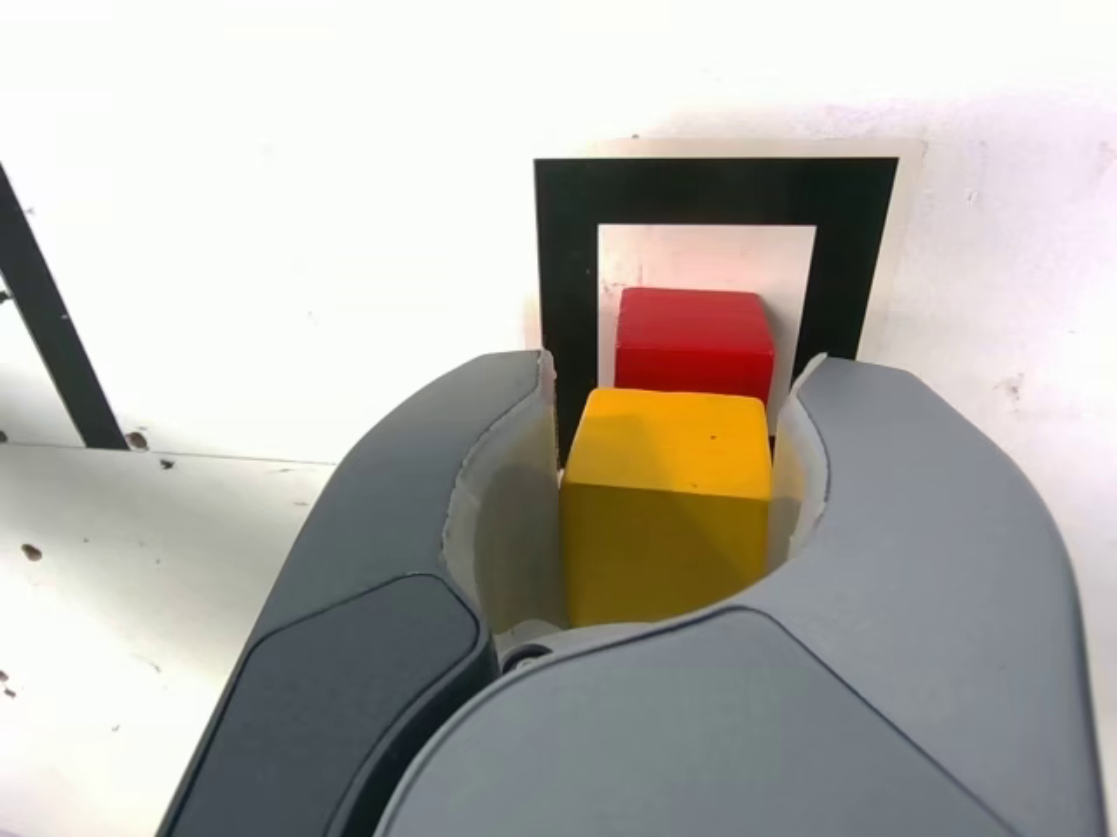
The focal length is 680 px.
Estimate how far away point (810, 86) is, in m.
0.17
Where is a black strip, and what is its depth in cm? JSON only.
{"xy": [25, 271], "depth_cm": 23.2}
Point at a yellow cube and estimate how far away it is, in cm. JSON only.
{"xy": [653, 541], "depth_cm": 12.4}
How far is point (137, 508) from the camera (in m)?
0.29
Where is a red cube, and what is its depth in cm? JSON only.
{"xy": [685, 340], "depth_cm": 17.4}
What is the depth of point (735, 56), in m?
0.17
